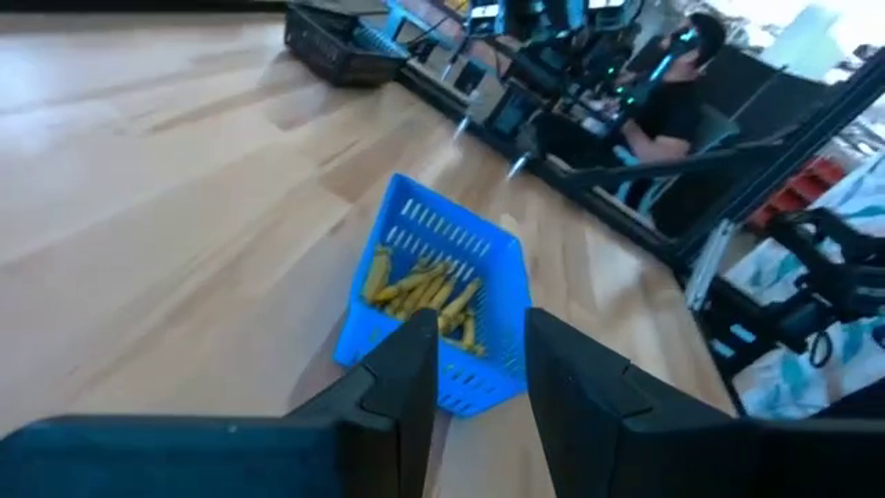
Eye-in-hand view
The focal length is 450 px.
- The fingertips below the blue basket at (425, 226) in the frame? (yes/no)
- yes
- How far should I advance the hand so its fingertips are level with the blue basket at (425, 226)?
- 23.9 centimetres
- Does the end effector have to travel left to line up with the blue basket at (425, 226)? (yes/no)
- yes
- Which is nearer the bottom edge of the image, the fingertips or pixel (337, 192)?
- the fingertips
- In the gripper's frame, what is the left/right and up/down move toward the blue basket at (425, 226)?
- 2.7 centimetres left, 4.4 centimetres down
